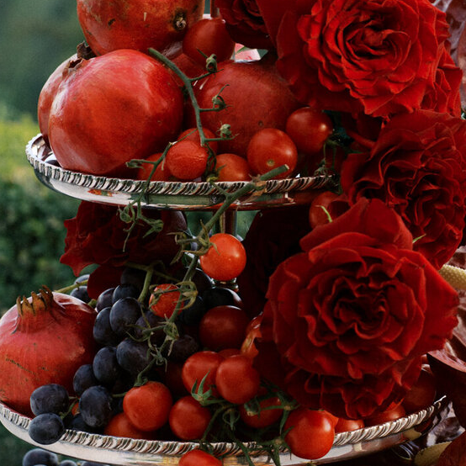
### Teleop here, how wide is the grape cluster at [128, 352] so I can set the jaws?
about 8 centimetres

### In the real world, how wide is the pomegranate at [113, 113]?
about 8 centimetres

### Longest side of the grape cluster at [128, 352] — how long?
about 15 centimetres

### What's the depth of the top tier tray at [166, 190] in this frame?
about 75 centimetres

